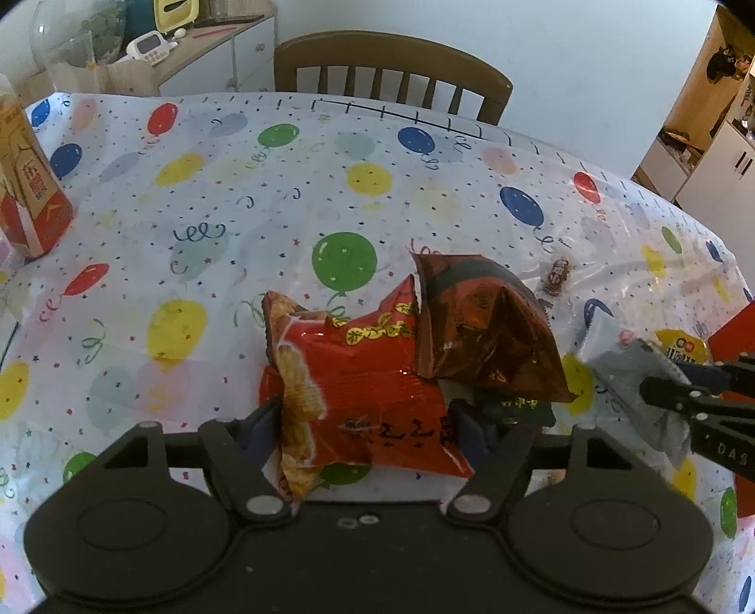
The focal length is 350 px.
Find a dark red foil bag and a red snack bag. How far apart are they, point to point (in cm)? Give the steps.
Dark red foil bag: at (481, 321), depth ~ 14.1 cm
Red snack bag: at (372, 372), depth ~ 12.7 cm
Offset in the image plane ~ 4.9 cm
Depth offset = 14.1 - 12.7 = 1.4 cm
Total distance = sqrt(offset in the image plane**2 + depth offset**2) = sqrt(4.9**2 + 1.4**2) = 5.1 cm
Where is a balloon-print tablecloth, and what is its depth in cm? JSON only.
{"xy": [198, 199], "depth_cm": 24.1}
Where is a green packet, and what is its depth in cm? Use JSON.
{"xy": [519, 408], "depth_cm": 17.6}
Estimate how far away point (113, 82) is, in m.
0.303
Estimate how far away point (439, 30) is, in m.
0.679
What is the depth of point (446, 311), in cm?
14.3
